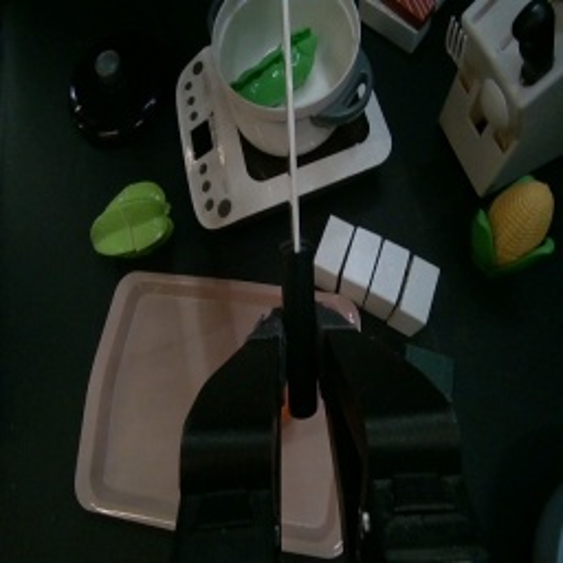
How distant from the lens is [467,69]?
0.293 metres

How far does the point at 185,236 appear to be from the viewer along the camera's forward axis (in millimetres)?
348

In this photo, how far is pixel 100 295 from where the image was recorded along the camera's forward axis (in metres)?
0.335

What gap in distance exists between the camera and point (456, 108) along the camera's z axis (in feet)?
1.091

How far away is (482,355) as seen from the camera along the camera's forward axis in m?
0.302

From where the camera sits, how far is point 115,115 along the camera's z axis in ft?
1.225

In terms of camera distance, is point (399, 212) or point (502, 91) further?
point (399, 212)

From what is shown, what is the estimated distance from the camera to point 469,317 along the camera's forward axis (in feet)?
1.022

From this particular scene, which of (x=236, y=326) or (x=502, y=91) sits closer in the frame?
(x=502, y=91)

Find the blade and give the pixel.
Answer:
(291,122)

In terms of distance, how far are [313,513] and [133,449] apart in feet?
0.519

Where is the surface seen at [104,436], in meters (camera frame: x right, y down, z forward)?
(-0.155, 0.102, 0.297)

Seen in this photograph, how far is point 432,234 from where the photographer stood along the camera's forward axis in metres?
0.337

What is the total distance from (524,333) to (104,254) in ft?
1.266

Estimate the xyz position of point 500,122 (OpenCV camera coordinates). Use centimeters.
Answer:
(16.7, -9.1, 26.3)

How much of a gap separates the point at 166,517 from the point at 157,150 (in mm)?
275

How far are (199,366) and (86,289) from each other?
0.130m
